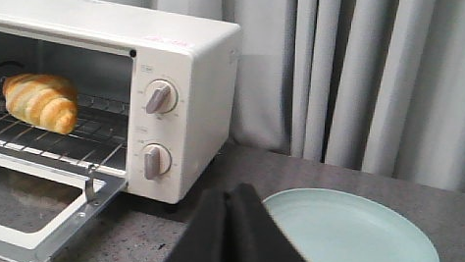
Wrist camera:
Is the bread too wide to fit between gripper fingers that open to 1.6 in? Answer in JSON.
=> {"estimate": true}
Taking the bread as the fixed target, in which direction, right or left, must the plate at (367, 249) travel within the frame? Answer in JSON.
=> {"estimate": "left"}
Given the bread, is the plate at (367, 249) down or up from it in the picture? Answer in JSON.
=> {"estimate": "down"}
